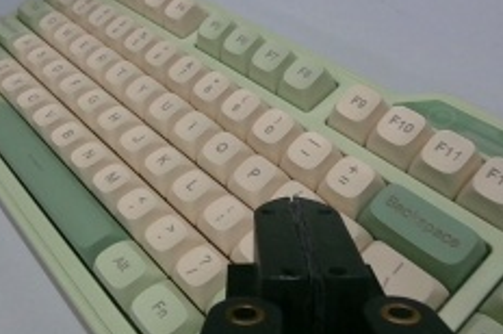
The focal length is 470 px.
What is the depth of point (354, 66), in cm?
24.5
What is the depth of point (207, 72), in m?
0.21
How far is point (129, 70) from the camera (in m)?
0.22
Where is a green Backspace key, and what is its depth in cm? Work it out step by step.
Position in the image: (423, 230)
Edge pixels: (373, 197), (474, 269)
Size in pixels = sqrt((474 - 373)^2 + (269 - 197)^2) = 124 px
Actual size ≈ 3.6 cm
Depth = focal length * actual size / size in pixels = 470 * 3.6 / 124 = 13.6 cm
